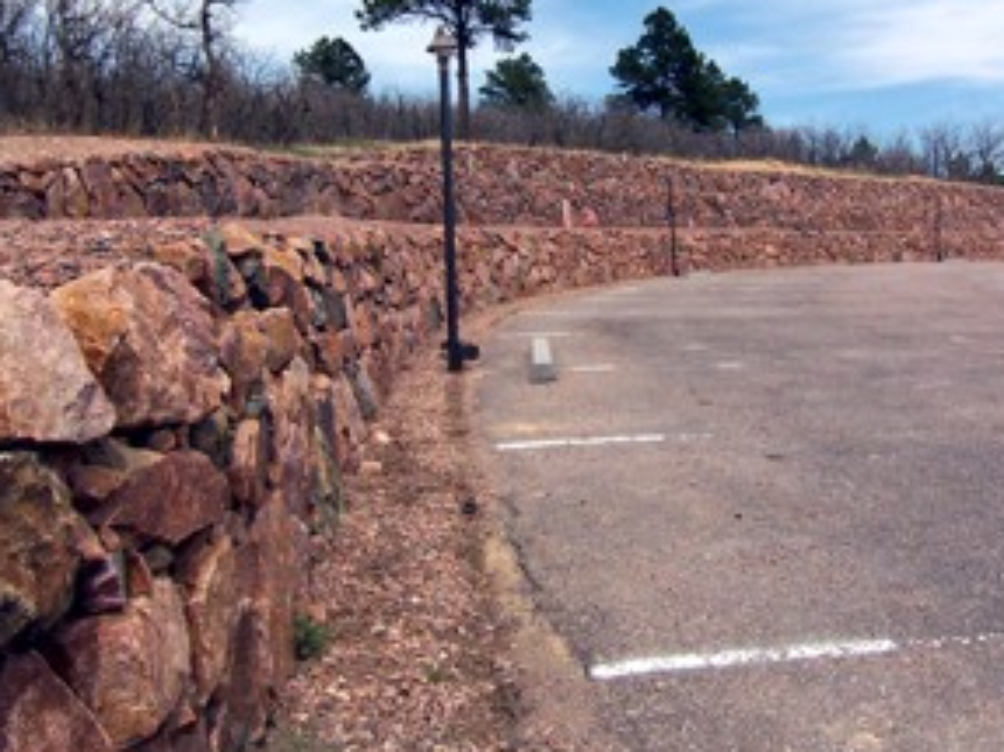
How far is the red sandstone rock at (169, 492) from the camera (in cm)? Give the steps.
Opposite edges: (96, 508), (227, 508)
Actual size: about 34.7 cm
Apparent size = 227 - 96 = 131 px
Focal length: about 1200 px
Distance = focal length * actual size / apparent size = 1200 * 34.7 / 131 = 317.9 cm
